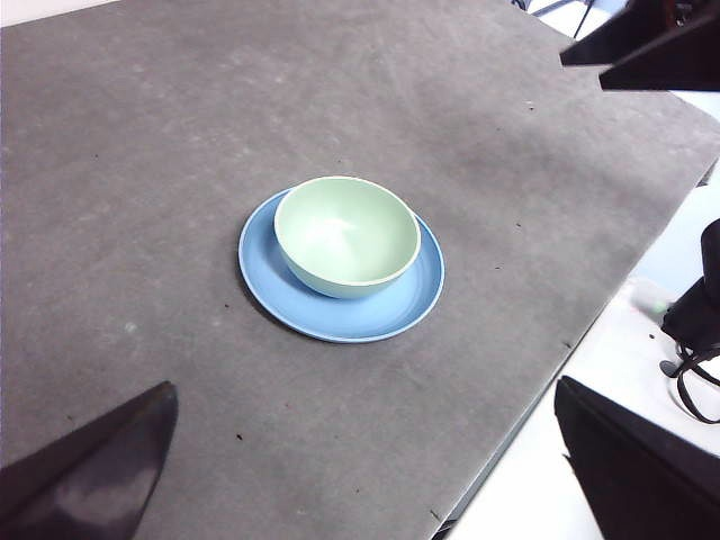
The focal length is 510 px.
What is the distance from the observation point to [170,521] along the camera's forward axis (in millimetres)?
351

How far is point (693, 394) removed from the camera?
495mm

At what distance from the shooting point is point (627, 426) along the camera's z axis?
0.094 m

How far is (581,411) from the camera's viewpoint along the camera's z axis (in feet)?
0.347

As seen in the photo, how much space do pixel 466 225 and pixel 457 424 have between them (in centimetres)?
24.4

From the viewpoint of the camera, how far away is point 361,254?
20.84 inches

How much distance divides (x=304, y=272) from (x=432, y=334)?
13.7cm

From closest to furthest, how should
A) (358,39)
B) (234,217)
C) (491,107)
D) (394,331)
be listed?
(394,331)
(234,217)
(491,107)
(358,39)

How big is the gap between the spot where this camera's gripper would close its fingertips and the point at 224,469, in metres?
0.299

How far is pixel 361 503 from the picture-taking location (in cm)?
38.0

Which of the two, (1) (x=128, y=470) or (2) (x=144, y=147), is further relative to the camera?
(2) (x=144, y=147)

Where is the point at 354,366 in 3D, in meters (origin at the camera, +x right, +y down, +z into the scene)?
(-0.012, 0.084, 0.449)

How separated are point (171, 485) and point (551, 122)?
681 mm

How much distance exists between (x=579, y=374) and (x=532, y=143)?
1.176 feet

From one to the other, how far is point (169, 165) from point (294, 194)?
16.8 cm

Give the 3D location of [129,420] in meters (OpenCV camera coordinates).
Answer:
(-0.047, 0.030, 0.101)

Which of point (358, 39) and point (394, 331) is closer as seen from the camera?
point (394, 331)

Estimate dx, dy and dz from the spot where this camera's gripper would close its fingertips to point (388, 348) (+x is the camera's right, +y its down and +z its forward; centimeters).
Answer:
(1.7, 4.2, 34.5)

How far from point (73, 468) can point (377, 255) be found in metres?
0.445

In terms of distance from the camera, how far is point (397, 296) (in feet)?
1.646

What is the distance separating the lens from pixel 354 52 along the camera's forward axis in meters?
0.778

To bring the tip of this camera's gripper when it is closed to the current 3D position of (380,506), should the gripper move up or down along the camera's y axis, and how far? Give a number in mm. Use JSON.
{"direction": "down", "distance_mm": 146}

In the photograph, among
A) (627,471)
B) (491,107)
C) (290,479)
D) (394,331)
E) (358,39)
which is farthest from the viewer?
(358,39)

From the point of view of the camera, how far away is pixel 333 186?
1.683 feet

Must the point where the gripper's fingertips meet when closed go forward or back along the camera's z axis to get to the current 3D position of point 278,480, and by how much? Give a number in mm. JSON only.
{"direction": "forward", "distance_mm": 256}

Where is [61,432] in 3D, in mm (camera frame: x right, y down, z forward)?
(-223, 118, 372)

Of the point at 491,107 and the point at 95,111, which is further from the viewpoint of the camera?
the point at 491,107
